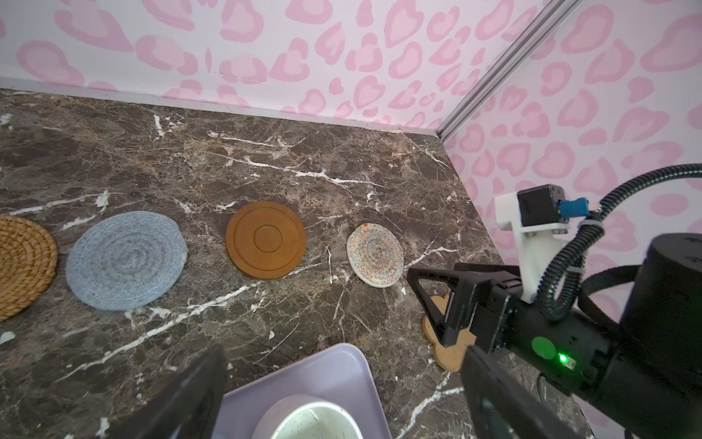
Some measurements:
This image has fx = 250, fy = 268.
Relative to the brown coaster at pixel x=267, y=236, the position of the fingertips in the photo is lower.
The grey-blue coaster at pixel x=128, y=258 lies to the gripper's left.
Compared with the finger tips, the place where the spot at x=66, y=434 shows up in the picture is lower.
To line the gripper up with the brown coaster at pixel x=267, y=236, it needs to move 10.2 centimeters to the left.
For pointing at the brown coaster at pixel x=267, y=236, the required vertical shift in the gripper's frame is down.
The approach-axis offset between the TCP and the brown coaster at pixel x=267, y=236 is 23.9 centimeters.
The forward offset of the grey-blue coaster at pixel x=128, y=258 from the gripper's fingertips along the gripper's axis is 16.7 centimeters.
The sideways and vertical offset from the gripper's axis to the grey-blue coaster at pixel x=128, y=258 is 23.5 centimeters to the left and 7.1 centimeters down.
